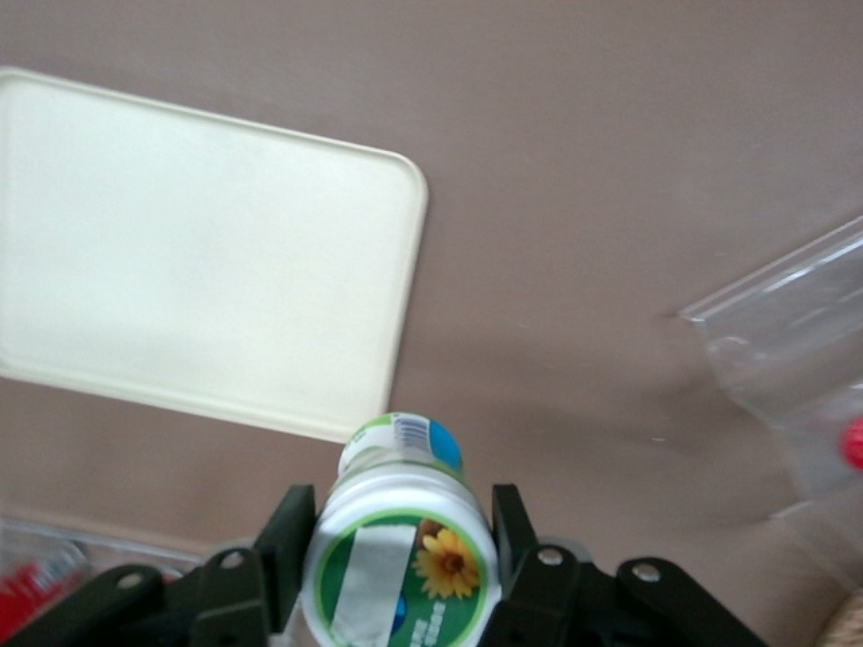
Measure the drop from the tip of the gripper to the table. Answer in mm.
325 mm
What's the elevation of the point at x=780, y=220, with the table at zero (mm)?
0 mm
